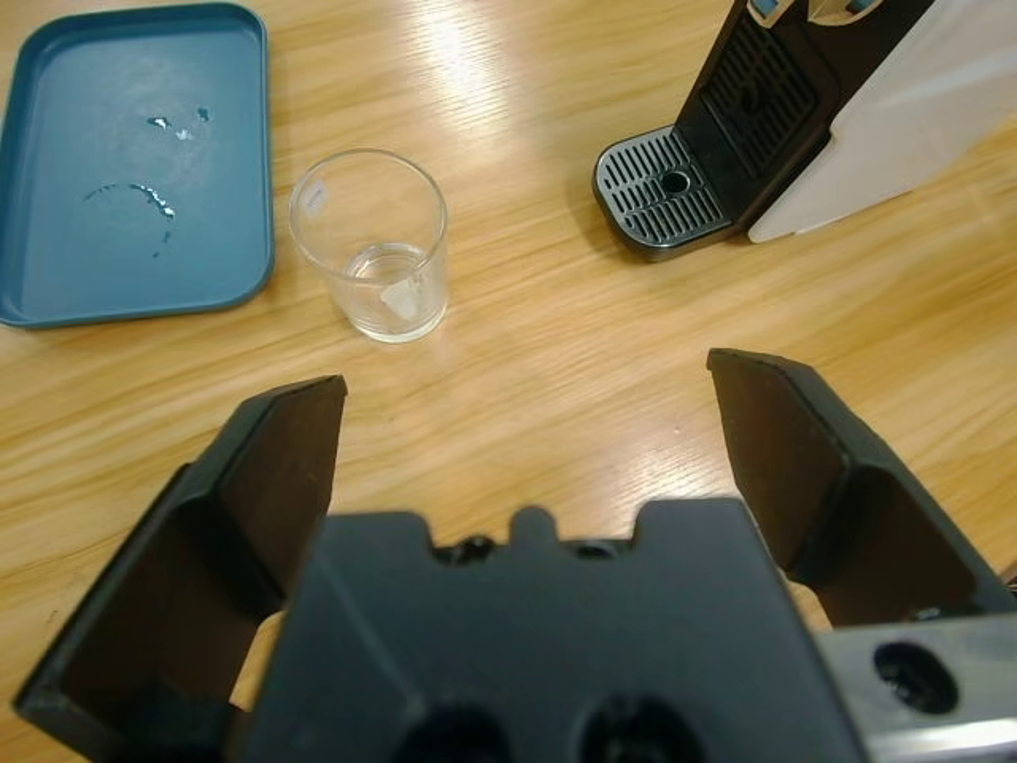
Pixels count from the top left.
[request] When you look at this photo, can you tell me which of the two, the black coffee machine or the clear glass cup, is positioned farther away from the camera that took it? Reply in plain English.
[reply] Of the black coffee machine and the clear glass cup, the one with the larger depth is the clear glass cup.
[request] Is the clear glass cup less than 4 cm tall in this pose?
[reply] No.
